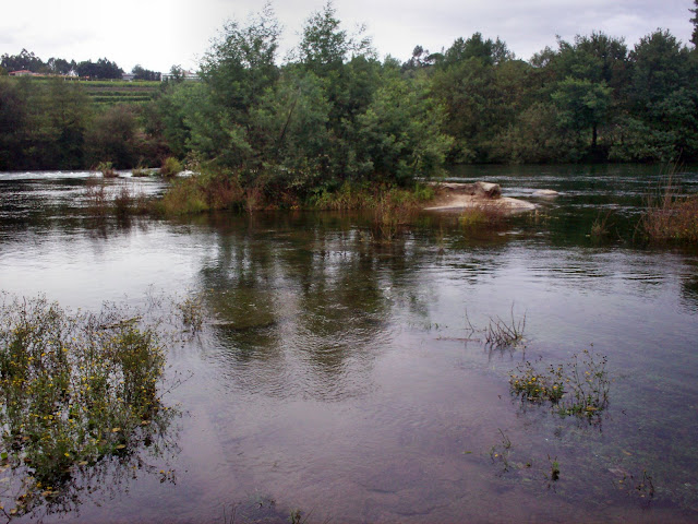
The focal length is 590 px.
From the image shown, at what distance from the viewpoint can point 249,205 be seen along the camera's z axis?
25703 millimetres

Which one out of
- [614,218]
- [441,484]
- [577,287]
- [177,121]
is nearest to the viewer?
[441,484]

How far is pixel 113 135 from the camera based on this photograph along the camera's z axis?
7238 cm

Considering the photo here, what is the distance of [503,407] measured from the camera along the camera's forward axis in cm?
639

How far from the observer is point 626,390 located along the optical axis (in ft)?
22.3

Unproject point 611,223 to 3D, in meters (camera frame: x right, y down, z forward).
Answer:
(9.40, -1.39, 21.14)

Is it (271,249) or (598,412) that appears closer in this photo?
(598,412)

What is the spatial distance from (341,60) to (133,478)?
26.6 m

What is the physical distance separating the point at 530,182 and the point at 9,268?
36069mm

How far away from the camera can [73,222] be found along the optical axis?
2273 centimetres

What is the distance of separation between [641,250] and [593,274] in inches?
157

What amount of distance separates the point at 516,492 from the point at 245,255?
11.4m

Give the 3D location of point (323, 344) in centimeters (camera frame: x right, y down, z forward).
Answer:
(-36, 117, 836)

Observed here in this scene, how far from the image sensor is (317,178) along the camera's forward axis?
28078mm

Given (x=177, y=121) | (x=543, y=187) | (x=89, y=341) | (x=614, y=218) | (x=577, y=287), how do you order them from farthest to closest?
1. (x=177, y=121)
2. (x=543, y=187)
3. (x=614, y=218)
4. (x=577, y=287)
5. (x=89, y=341)

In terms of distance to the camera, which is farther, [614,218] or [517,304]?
[614,218]

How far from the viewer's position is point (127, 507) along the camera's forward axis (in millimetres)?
4699

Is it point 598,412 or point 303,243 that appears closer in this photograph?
point 598,412

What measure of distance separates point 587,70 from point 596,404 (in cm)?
7238

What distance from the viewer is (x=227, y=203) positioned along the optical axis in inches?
1055

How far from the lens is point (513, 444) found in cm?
558

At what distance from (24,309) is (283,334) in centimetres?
445

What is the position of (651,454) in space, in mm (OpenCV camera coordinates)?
(2770, 1762, 5398)
